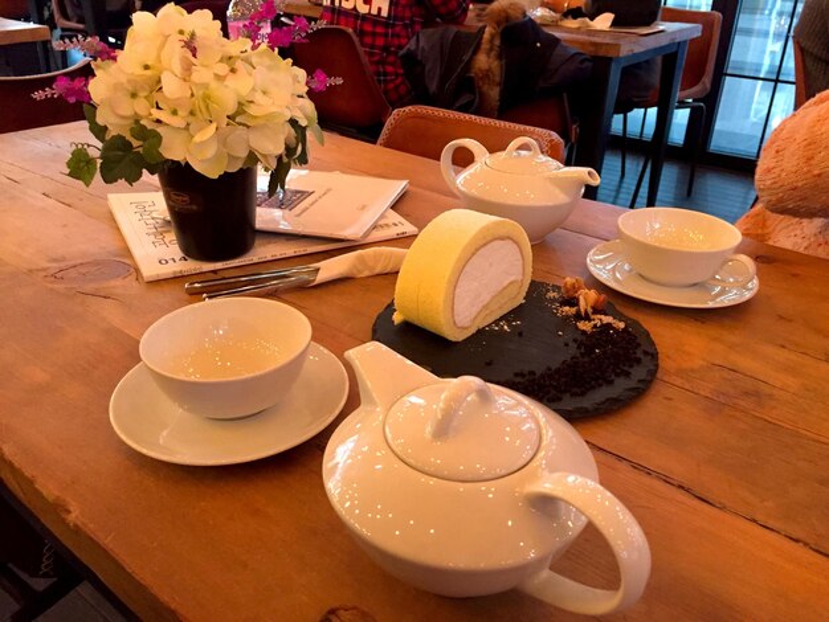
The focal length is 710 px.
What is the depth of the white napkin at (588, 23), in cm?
246.3
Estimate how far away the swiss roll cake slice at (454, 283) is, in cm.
73.6
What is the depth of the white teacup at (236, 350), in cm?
64.8
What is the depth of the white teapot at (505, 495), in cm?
41.3
